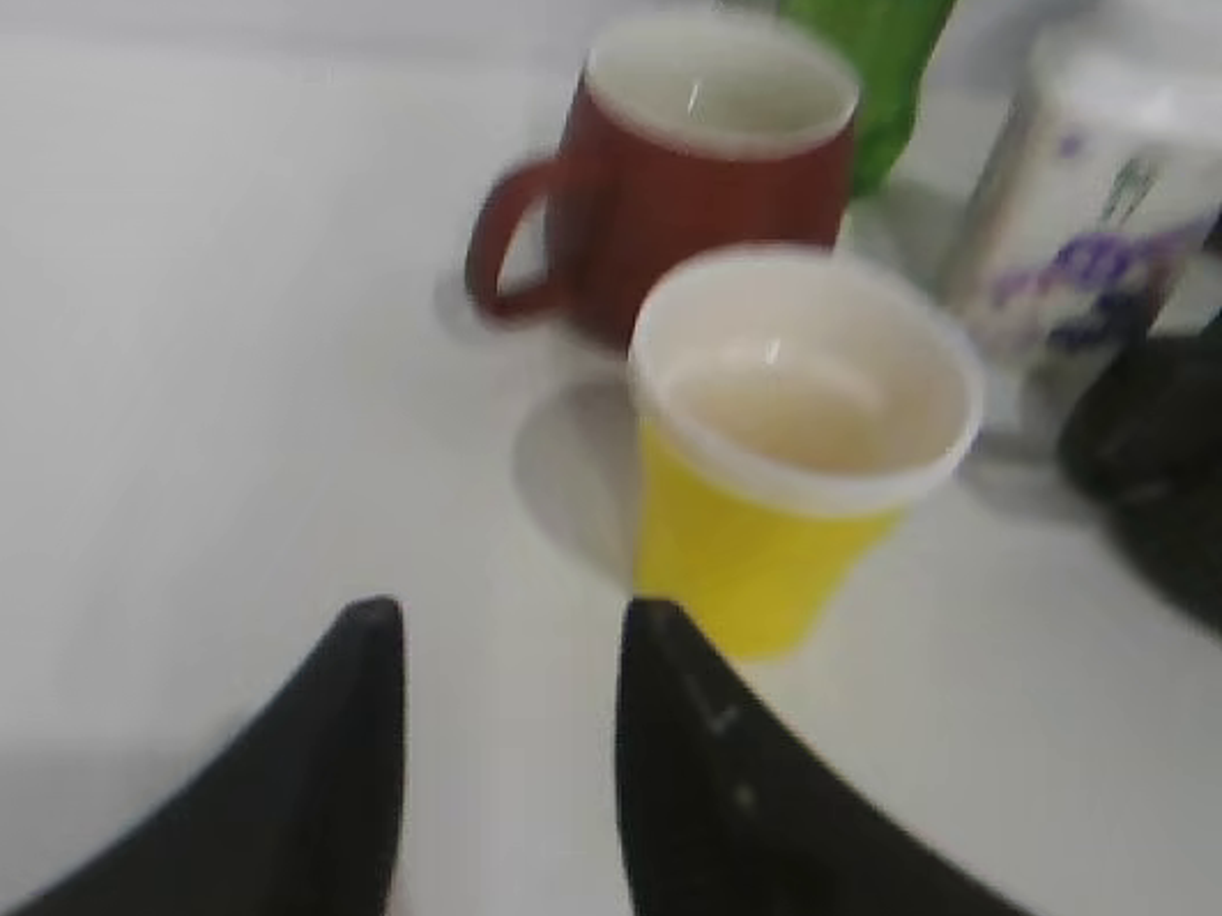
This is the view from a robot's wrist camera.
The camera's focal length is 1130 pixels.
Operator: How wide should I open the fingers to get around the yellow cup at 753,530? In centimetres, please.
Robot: 6.6 centimetres
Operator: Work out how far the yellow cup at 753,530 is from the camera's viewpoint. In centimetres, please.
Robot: 23.3 centimetres
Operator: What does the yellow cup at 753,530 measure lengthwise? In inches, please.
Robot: 3.6 inches
